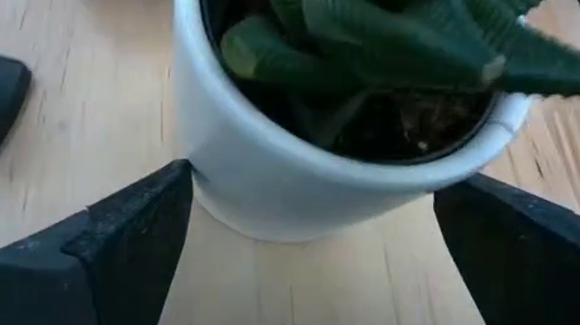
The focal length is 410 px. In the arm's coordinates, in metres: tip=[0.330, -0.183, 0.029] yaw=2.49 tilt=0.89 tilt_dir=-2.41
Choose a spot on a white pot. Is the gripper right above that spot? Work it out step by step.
White pot: at (288, 192)
Where the gripper would land: (302, 181)
Error right in the image ~ -0.012 m
Error up in the image ~ -0.013 m
Image right, in the arm's axes = (cos(yaw), sin(yaw)) = (cos(2.49), sin(2.49)) = (-0.795, 0.606)
Image up, in the arm's axes = (-sin(yaw), cos(yaw)) = (-0.606, -0.795)
Move = error right * image right + error up * image up = -0.012 * (-0.795, 0.606) + (-0.013) * (-0.606, -0.795) = (0.017, 0.003) m
Goal = tip + move = (0.330, -0.183) + (0.017, 0.003) = (0.347, -0.180) m
Distance to move = sqrt(0.017**2 + 0.003**2) = 0.017 m
Lined up (within 0.02 m)? 0.017 < 0.02, so yes
